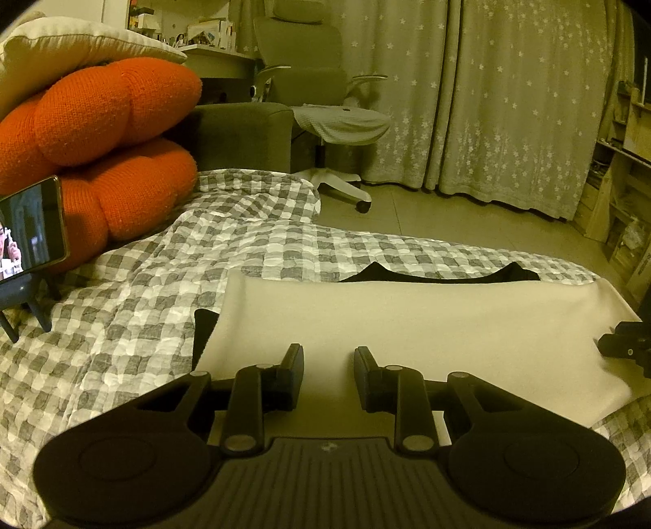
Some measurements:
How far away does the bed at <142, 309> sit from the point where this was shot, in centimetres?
21.4 centimetres.

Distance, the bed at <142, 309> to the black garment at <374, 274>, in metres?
0.196 metres.

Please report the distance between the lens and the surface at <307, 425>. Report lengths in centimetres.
13.3 centimetres.

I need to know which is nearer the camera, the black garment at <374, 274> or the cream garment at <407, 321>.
The cream garment.

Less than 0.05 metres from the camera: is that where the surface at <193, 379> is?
Nope.

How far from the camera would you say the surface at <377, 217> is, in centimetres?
141.0 centimetres.

